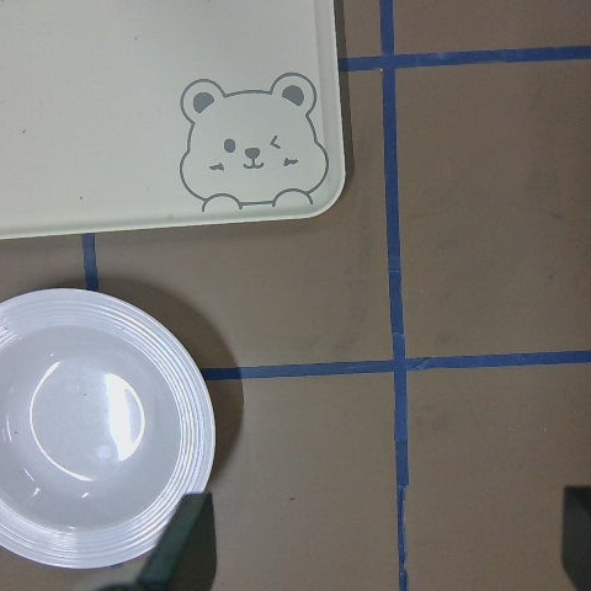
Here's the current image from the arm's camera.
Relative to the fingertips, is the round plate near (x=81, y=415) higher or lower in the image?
higher
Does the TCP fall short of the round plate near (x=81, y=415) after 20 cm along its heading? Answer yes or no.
yes
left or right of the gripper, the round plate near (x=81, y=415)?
left
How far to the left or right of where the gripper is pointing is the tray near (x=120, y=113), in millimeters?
186 mm left
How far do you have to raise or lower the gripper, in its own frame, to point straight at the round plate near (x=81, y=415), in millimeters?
75 mm down
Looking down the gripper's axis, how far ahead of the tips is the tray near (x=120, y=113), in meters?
0.304 m
